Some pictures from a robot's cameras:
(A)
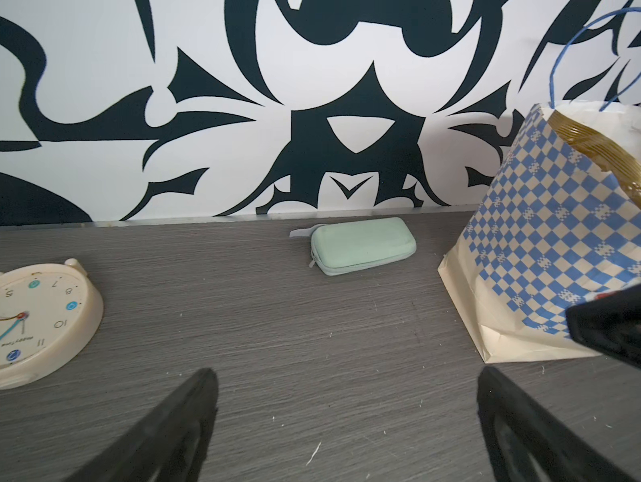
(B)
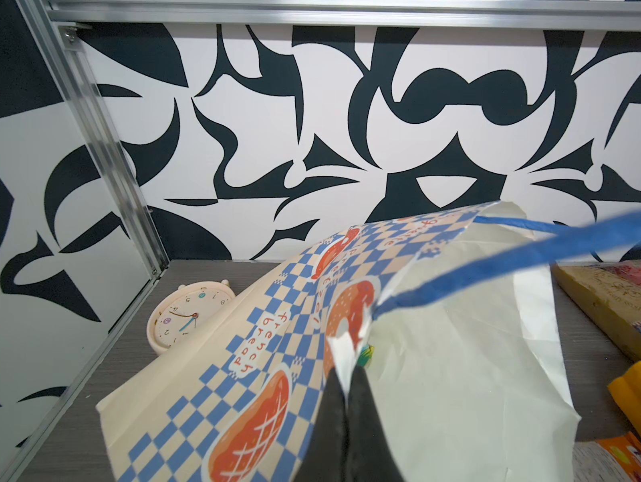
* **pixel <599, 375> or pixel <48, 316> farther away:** Pixel <48, 316>.
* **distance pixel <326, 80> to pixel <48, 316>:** 52.0 centimetres.
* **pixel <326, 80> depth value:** 41.8 centimetres.
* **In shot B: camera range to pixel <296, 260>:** 19.1 centimetres.
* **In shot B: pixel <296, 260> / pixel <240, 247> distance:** 44.1 centimetres.
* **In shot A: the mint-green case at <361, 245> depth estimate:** 43.4 centimetres.
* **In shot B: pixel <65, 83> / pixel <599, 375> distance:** 87.5 centimetres.
